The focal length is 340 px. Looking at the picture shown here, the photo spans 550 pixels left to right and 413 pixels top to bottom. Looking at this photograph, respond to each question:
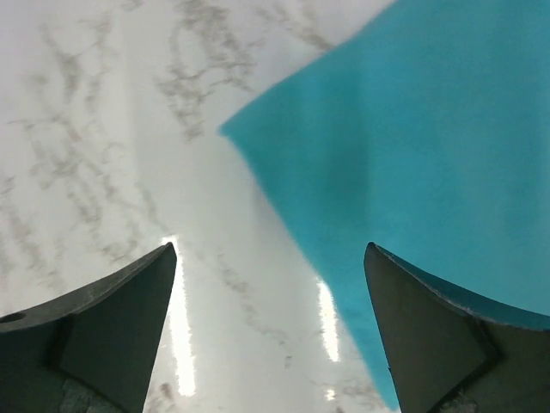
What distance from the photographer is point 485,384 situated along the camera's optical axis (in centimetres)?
6.6

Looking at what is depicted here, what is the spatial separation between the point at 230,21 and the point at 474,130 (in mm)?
179

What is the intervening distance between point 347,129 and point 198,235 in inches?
4.96

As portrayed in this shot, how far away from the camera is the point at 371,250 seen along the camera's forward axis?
143mm

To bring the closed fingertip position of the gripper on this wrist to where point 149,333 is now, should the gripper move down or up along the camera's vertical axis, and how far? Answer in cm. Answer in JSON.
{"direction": "down", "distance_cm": 2.4}

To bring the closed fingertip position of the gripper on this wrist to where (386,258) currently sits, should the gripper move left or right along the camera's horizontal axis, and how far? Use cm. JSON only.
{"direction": "right", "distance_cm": 4.4}

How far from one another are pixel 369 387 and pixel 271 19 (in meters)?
0.27

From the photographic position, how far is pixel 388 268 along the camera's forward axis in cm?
12.1

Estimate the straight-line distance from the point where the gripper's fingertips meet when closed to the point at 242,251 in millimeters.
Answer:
90

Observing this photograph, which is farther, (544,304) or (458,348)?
(544,304)

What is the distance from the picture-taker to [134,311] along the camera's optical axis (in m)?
0.11

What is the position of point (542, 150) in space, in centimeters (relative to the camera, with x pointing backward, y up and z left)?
(-22.2, 3.8, -17.9)

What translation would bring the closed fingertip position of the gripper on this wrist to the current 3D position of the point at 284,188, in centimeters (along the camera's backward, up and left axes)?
(-8.2, 3.4, -1.0)

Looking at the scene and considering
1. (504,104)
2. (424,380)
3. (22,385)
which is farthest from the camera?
(504,104)

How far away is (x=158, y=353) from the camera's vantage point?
0.802 feet

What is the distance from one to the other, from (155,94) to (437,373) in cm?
22.5

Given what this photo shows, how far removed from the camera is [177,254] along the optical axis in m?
0.24

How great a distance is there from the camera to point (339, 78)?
223 millimetres

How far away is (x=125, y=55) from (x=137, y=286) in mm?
186

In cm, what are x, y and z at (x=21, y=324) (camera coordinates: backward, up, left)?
(-6.9, -2.4, 5.2)

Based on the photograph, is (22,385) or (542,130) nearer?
(22,385)

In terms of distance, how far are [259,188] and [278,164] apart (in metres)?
0.02

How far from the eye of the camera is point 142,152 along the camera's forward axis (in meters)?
0.23

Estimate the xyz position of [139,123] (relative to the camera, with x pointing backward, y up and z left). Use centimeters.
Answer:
(-23.2, 5.8, 9.3)

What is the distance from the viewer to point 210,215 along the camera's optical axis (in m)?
0.23

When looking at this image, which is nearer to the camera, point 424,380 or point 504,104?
point 424,380

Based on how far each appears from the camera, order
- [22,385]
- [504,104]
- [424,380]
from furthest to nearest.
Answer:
[504,104] > [424,380] > [22,385]
